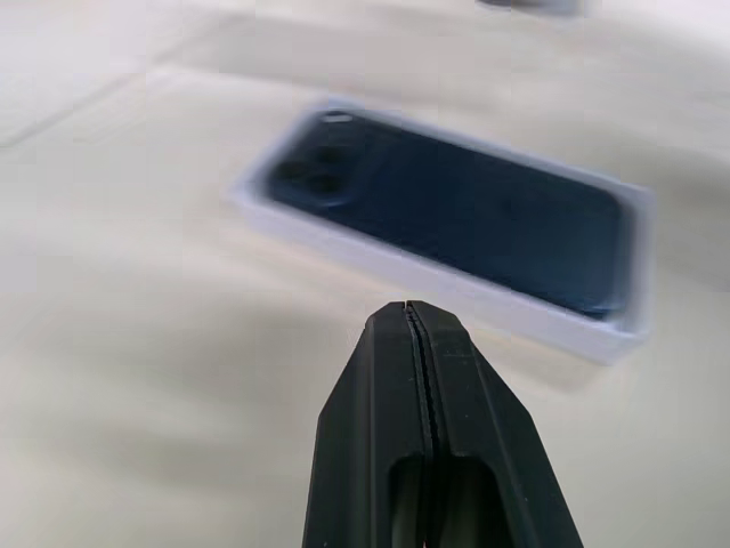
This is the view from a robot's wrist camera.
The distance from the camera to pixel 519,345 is 16.4 cm.
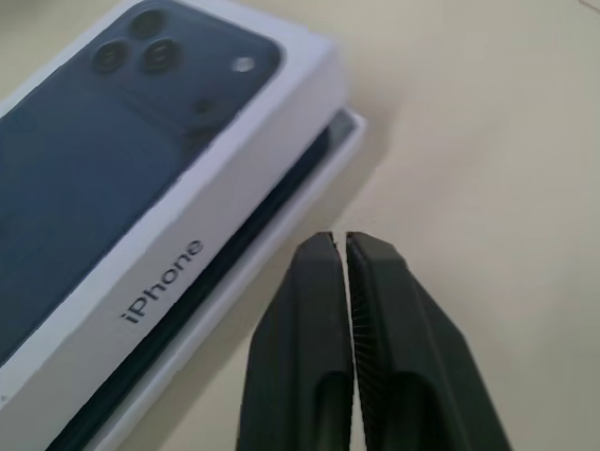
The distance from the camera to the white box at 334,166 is 14.9 cm.
